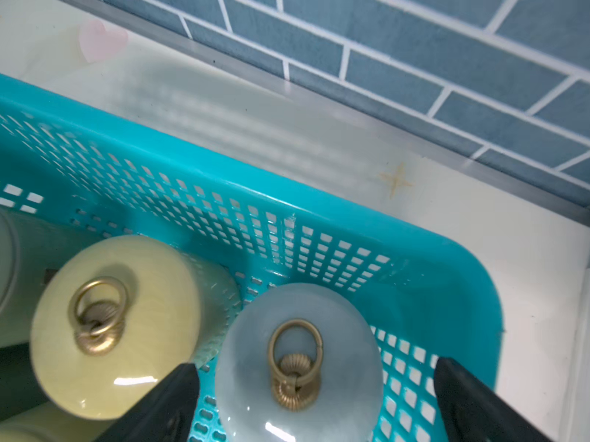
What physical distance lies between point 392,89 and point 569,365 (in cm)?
27.4

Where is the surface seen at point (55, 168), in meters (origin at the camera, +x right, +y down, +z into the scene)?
(-0.177, -0.036, 0.194)

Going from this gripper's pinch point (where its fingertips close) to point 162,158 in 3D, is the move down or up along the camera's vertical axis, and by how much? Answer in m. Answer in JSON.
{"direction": "up", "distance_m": 0.082}

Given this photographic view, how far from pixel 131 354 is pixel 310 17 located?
0.891 feet

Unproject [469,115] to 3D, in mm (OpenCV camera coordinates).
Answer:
(157, -88, 216)

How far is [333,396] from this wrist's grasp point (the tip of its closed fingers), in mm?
28

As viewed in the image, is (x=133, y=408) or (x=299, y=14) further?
(x=299, y=14)

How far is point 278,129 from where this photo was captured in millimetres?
261

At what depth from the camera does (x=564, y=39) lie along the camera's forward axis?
14.4cm

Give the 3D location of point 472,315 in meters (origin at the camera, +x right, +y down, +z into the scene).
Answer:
(0.085, 0.042, 0.113)

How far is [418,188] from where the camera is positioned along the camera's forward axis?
0.786 ft

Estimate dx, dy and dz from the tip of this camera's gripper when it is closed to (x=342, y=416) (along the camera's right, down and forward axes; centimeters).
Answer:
(1.1, 2.8, 1.5)

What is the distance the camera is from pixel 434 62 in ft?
0.649

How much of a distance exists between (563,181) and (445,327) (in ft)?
0.665

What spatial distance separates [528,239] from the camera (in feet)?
0.724

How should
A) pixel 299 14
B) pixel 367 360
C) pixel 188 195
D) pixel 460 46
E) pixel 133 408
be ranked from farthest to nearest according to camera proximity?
pixel 299 14, pixel 460 46, pixel 188 195, pixel 367 360, pixel 133 408

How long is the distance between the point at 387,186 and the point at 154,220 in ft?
0.715

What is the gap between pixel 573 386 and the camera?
0.190 m

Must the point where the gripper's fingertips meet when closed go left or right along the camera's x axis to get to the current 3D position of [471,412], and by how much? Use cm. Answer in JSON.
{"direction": "right", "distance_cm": 4.7}

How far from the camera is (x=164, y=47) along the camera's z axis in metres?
0.291

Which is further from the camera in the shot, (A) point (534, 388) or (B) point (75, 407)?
(A) point (534, 388)

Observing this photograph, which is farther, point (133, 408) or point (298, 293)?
point (298, 293)

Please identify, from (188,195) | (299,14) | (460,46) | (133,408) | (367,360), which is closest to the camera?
(133,408)

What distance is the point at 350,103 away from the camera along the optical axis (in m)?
0.285

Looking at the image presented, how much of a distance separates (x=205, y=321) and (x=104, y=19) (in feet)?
1.184

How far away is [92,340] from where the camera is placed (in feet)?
0.385

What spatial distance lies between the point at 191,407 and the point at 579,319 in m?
0.311
